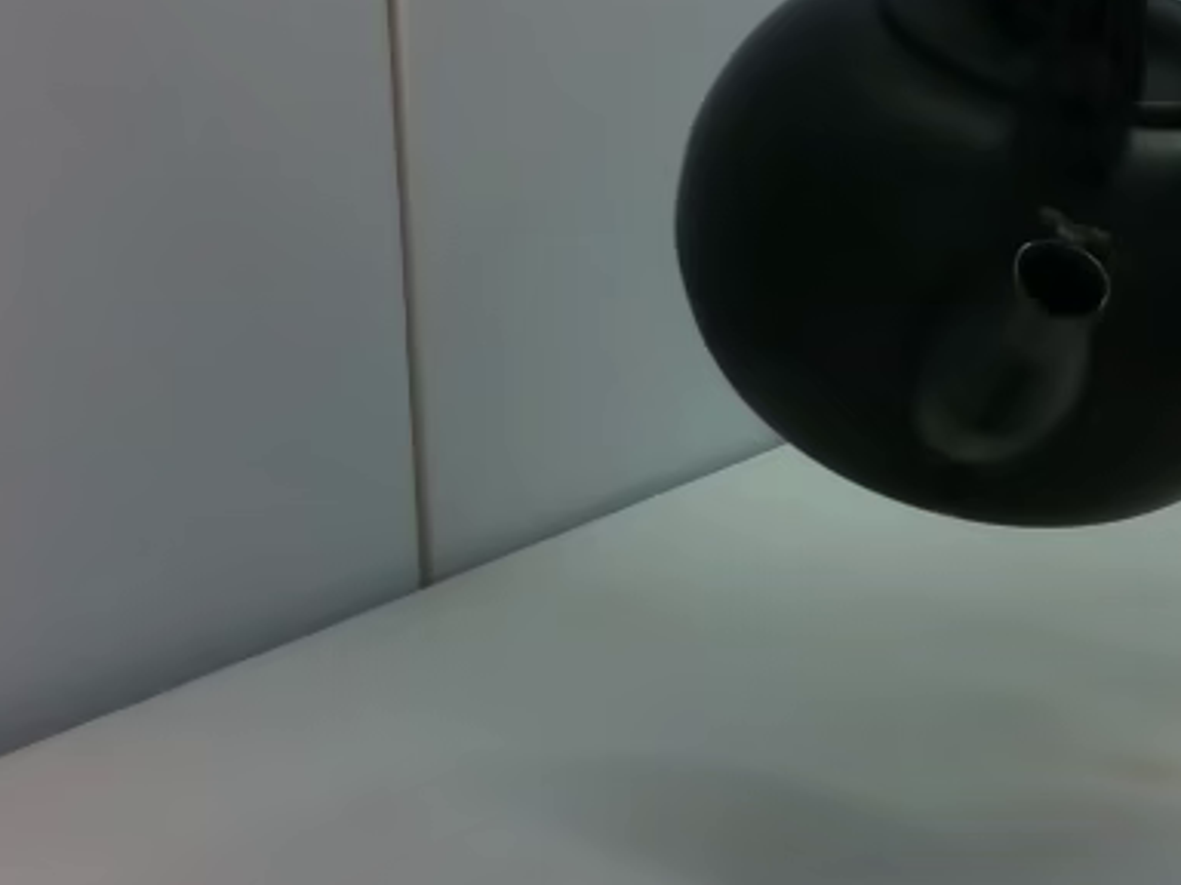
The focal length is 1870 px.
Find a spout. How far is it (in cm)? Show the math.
Location: (1047, 308)
Edge pixels: (930, 447), (1106, 271)
Apparent span = √((1106 − 930)² + (447 − 271)²) = 249 px
Physical span ≈ 4.0 cm
Depth = focal length × physical span / apparent span = 1870 × 4.0 / 249 = 30.0 cm
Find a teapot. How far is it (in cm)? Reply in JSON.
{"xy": [1010, 253], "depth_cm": 29.4}
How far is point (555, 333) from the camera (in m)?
0.590
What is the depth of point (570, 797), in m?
0.433
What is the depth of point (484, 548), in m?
0.588
